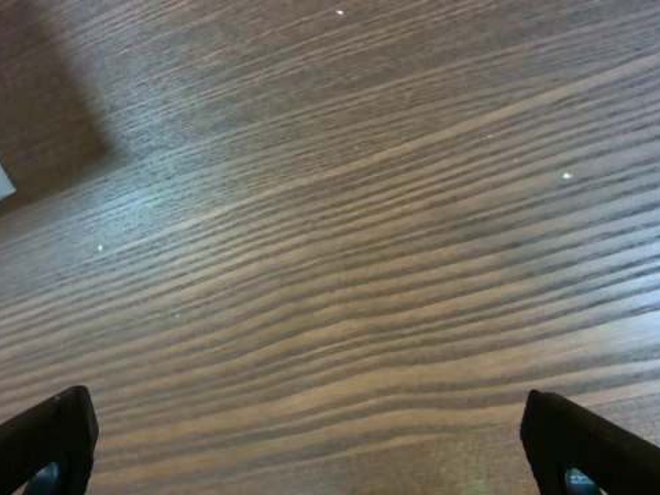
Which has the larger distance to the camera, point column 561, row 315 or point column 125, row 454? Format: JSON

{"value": "point column 125, row 454"}

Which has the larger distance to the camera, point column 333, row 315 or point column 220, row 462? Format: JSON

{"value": "point column 220, row 462"}

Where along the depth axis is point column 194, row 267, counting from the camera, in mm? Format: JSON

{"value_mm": 222}

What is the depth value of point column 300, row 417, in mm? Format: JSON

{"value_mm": 240}

